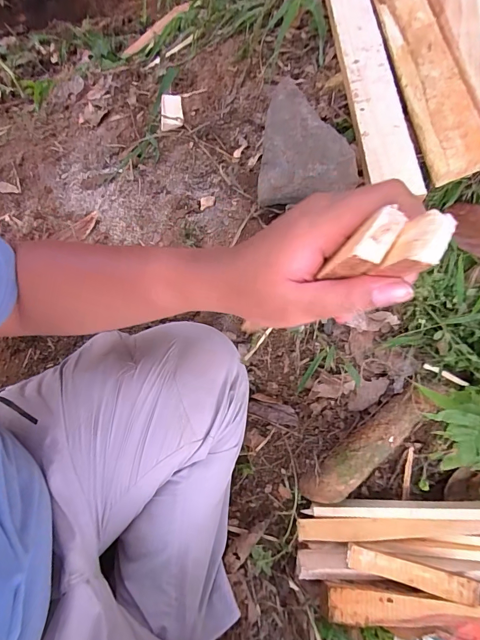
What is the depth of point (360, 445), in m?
0.464
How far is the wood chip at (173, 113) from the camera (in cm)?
63.9
